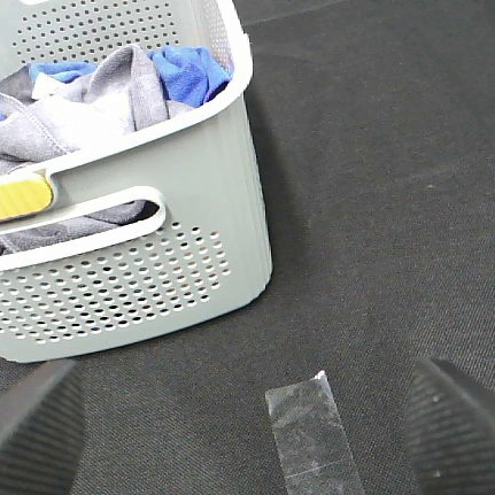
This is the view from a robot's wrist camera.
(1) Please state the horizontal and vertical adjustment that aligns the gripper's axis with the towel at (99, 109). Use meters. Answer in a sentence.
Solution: The horizontal and vertical correction to target the towel at (99, 109) is 0.109 m left and 0.017 m up.
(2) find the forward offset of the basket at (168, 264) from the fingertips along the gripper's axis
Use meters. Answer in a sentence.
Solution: The fingertips would draw level with the basket at (168, 264) after a forward move of 0.246 m.
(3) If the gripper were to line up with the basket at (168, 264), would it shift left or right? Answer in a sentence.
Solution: Relative to the end effector, the basket at (168, 264) falls on the left.
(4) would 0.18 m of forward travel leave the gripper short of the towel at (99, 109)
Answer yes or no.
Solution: Yes.
